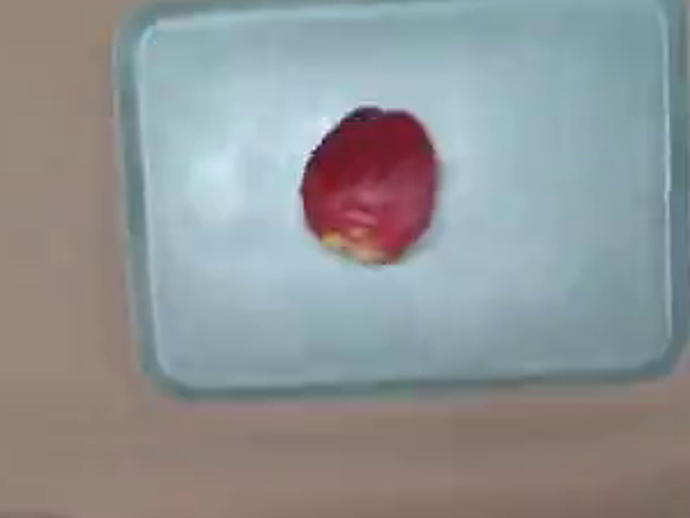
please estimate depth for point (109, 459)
57.4cm.
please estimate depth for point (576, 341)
55.9cm.
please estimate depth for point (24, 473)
57.7cm.
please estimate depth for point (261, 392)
56.9cm.
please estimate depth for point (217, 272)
57.1cm.
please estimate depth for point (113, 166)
57.7cm.
